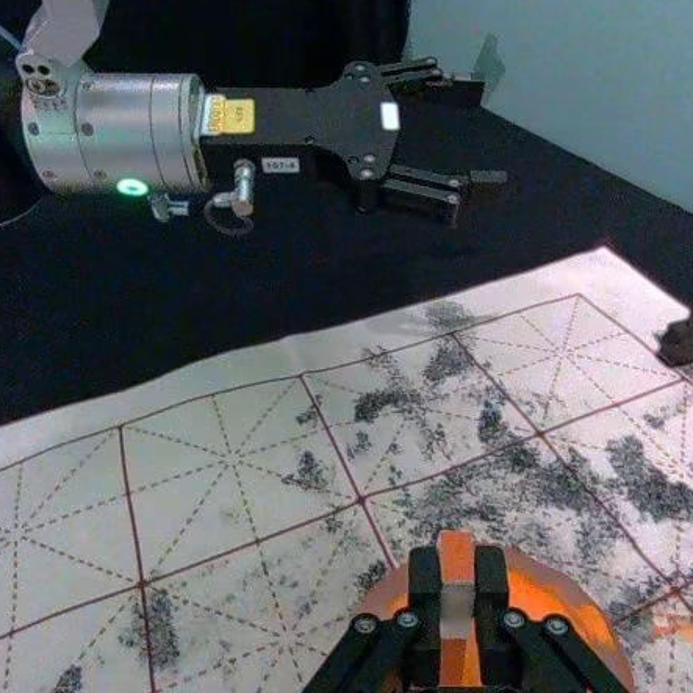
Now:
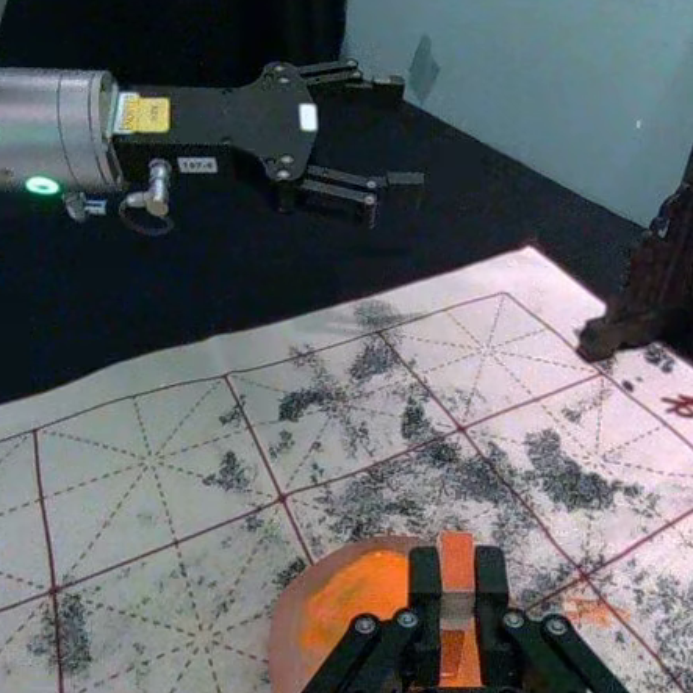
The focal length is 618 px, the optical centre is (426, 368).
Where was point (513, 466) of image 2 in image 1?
[595, 474]
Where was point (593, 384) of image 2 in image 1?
[676, 389]
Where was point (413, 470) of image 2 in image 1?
[492, 474]
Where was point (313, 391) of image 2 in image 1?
[388, 393]
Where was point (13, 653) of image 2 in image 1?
[106, 644]
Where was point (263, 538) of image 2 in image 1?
[343, 540]
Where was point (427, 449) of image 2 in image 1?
[506, 454]
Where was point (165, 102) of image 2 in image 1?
[249, 103]
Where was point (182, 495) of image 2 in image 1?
[262, 493]
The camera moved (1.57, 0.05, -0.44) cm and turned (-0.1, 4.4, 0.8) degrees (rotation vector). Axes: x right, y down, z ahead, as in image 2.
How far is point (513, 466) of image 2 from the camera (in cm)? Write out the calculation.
In image 1: (595, 474)
Lens distortion: small
Corrected for the turn = (595, 474) rotated by (0.1, -4.4, -0.8) degrees = (546, 469)
Disparity in x = 546 - 513 = 33 px
Pixels from centre = 546 - 426 = 120 px
Depth = (focal length · move right - pixels from centre · move ahead) / disparity = (618 · 1.57 - 120 · (-0.44)) / 33 = (970.26 - (-52.8)) / 33 = 1023.06 / 33 = 31.0 cm
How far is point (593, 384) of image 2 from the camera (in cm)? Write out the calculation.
In image 1: (676, 389)
Lens distortion: small
Corrected for the turn = (676, 389) rotated by (0.1, -4.4, -0.8) degrees = (623, 384)
Disparity in x = 623 - 593 = 30 px
Pixels from centre = 623 - 426 = 197 px
Depth = (focal length · move right - pixels from centre · move ahead) / disparity = (618 · 1.57 - 197 · (-0.44)) / 30 = (970.26 - (-86.68)) / 30 = 1056.94 / 30 = 35.2 cm
